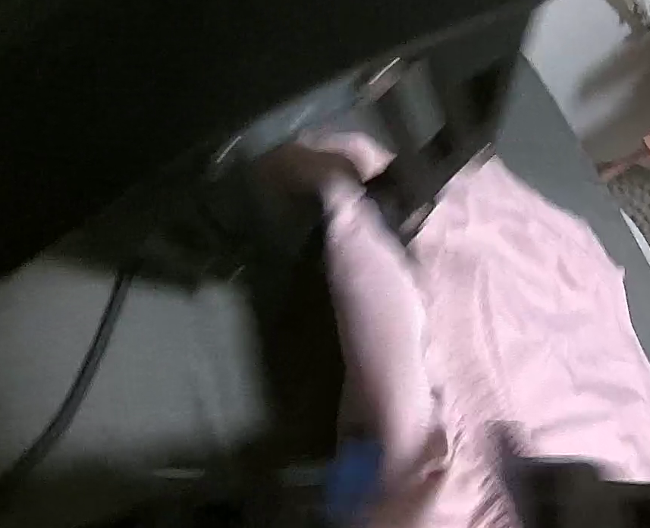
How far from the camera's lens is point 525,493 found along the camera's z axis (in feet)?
0.28

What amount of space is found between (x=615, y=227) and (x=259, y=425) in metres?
0.44

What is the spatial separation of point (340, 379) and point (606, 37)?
1.29 m

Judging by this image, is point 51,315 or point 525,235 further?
point 525,235

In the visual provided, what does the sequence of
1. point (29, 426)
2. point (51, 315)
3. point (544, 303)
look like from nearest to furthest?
point (29, 426) → point (51, 315) → point (544, 303)

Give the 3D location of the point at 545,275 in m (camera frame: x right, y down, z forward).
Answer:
(0.135, 0.006, 0.329)

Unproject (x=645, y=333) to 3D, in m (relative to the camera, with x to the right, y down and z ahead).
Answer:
(0.254, 0.054, 0.398)

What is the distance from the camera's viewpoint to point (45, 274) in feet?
0.51

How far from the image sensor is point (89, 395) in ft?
0.48

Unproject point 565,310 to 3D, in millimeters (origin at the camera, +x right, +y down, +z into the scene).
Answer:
(148, 28, 326)

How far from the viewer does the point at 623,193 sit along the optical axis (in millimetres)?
1507

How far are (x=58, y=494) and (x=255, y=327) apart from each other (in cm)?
9.0

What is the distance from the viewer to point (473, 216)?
310 mm

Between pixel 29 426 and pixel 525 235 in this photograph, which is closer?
pixel 29 426

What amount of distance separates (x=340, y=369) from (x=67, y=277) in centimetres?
10.3

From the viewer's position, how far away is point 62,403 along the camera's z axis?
5.52 inches

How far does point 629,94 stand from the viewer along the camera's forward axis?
138.8 centimetres

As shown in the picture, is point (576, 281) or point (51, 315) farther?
point (576, 281)

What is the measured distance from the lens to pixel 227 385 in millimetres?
175

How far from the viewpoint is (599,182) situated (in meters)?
0.53

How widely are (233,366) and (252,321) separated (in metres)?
0.02

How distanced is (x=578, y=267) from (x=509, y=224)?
0.07 meters

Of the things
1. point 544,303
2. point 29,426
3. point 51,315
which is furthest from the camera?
point 544,303
